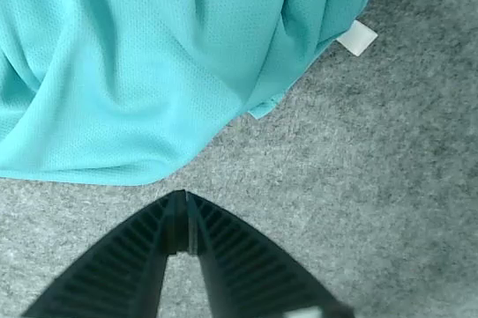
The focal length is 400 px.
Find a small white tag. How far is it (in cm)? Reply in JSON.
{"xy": [359, 36], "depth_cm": 17.4}
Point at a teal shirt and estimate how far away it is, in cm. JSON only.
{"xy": [97, 47], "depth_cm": 15.8}
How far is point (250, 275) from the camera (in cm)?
9.4
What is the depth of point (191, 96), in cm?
17.3
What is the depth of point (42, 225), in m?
0.22
